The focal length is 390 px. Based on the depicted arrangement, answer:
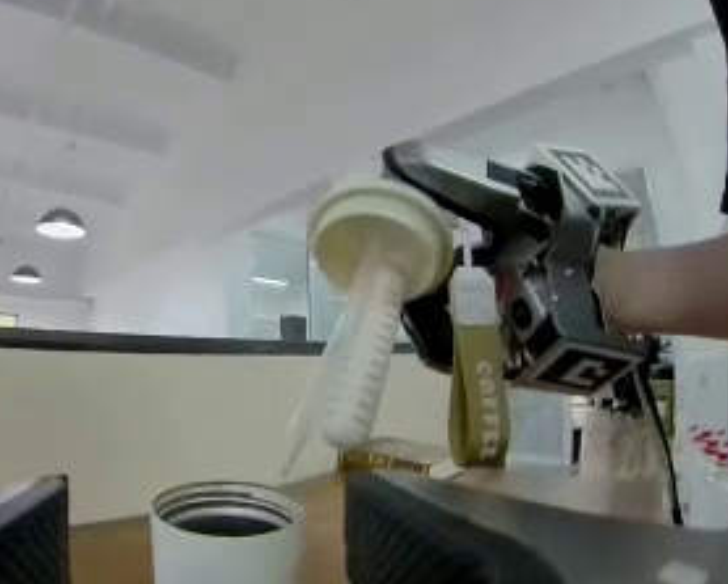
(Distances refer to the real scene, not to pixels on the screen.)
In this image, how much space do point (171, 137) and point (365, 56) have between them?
2.69 metres

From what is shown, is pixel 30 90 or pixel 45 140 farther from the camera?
pixel 45 140

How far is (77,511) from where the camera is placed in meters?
0.42

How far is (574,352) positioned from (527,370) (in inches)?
1.29

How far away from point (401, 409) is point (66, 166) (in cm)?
488.2

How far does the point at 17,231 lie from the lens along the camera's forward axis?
4110mm

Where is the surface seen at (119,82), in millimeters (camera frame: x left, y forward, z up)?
(2209, 3014, 2090)

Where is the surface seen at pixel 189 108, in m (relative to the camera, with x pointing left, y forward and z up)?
(1.747, 3.703, 2.010)

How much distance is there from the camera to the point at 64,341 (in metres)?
0.44

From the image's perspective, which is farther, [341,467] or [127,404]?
[341,467]

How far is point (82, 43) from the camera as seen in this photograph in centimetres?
244.6

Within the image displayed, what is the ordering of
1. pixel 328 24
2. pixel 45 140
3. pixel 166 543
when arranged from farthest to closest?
1. pixel 45 140
2. pixel 328 24
3. pixel 166 543

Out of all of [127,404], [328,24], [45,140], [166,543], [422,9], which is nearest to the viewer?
[166,543]

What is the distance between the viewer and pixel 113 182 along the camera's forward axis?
174.87 inches

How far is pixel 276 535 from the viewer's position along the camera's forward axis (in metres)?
0.17

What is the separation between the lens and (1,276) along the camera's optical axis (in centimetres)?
399.0

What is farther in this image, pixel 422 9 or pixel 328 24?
pixel 328 24

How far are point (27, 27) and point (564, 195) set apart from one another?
3.91 meters

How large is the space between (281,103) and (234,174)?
83.1cm

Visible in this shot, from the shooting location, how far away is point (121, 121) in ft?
11.57

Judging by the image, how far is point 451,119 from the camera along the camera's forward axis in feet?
7.63

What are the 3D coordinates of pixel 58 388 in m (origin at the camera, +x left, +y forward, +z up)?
(0.406, 0.422, -0.141)

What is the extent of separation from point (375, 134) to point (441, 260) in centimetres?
261.5
